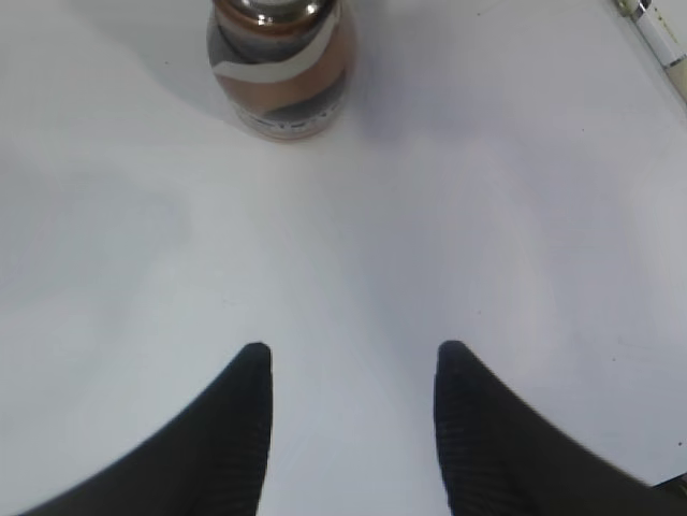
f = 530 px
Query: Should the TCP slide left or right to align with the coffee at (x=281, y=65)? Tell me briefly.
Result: Horizontally, the coffee at (x=281, y=65) is offset from the gripper to the left.
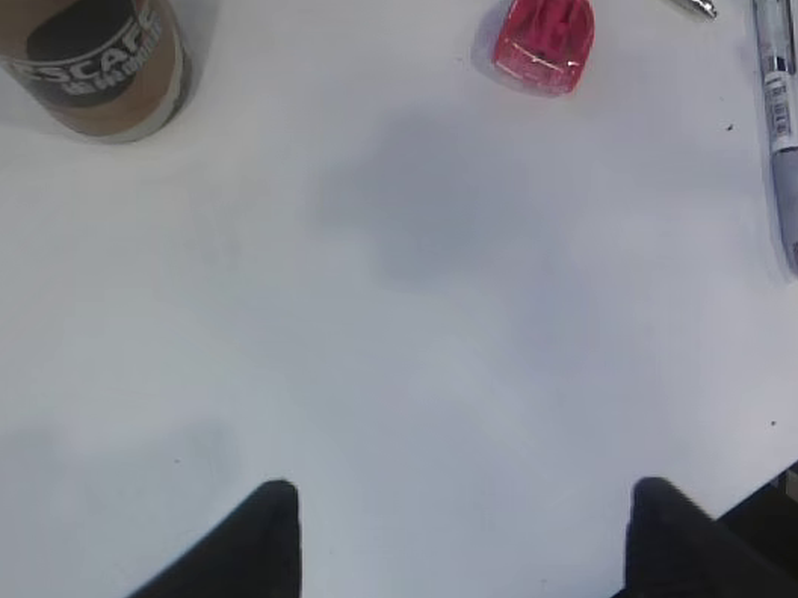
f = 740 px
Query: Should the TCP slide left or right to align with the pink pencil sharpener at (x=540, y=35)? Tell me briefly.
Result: Horizontally, the pink pencil sharpener at (x=540, y=35) is offset from the gripper to the right.
